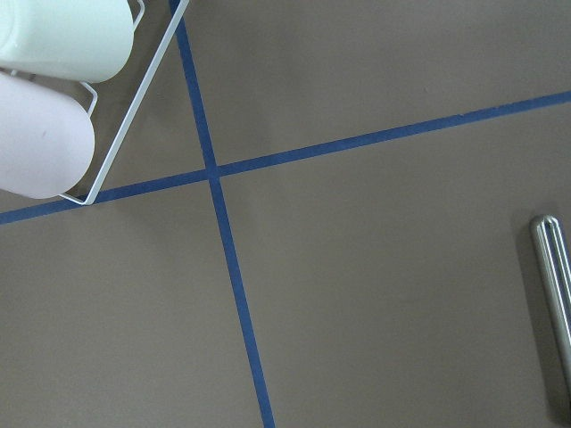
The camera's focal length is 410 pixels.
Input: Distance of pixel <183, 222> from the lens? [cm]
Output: Roughly 37.1 cm from the viewpoint.
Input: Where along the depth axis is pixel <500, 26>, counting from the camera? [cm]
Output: About 38.0 cm.
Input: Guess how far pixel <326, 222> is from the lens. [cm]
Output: 37.7 cm, roughly.
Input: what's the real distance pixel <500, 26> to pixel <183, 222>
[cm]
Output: Roughly 34.1 cm.
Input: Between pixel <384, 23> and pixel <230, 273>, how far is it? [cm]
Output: ~26.5 cm
